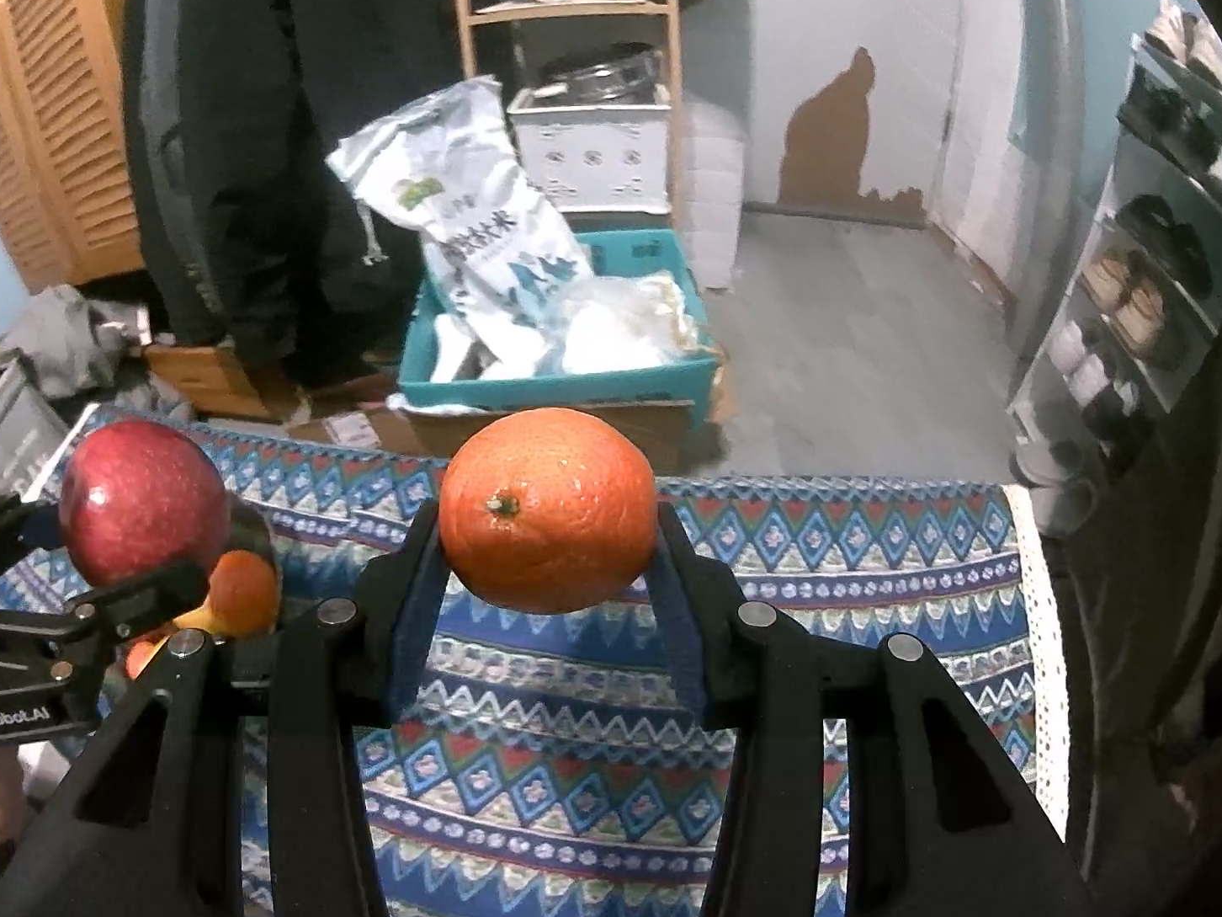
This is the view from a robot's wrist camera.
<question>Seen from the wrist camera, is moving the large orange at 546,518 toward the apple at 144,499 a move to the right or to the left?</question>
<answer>Left</answer>
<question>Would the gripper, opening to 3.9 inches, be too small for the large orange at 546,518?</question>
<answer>No</answer>
